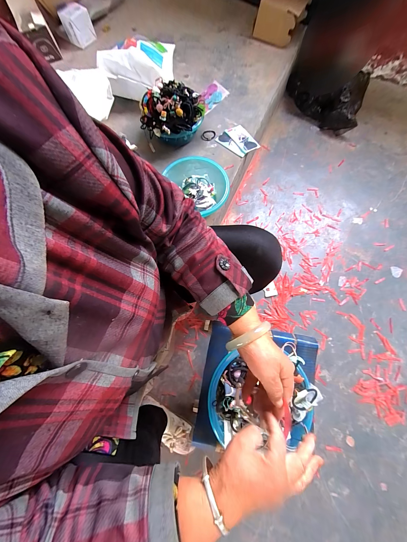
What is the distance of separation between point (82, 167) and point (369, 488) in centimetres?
111.5

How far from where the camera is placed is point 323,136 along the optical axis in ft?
3.365

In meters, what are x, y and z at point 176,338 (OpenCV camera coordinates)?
(-0.102, 0.259, 0.755)

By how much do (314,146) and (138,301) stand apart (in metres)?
1.219

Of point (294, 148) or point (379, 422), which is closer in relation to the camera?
point (379, 422)

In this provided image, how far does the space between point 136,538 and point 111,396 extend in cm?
13.4

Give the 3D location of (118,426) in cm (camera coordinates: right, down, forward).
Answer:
(-15.0, 27.2, 34.6)

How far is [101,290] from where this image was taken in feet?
0.659

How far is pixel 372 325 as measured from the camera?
30.25 inches

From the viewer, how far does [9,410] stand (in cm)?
15.2

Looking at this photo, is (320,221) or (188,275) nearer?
(188,275)

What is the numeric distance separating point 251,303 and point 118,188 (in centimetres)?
22.6

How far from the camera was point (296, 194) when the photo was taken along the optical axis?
0.939 m

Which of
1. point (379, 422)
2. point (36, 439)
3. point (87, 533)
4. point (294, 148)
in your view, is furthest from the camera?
point (294, 148)

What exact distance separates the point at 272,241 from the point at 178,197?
0.192 meters

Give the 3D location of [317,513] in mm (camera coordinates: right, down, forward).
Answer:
(352, 751, 609)

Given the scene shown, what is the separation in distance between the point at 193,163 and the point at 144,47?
1.745 ft

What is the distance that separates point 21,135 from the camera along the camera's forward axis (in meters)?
0.129

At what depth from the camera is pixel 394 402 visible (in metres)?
0.695

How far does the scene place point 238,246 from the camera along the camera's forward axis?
0.360m

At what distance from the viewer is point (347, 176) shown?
960 mm

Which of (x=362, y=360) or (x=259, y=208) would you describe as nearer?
(x=362, y=360)

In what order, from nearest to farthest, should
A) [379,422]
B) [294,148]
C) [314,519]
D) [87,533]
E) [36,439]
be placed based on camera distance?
[36,439] < [87,533] < [314,519] < [379,422] < [294,148]
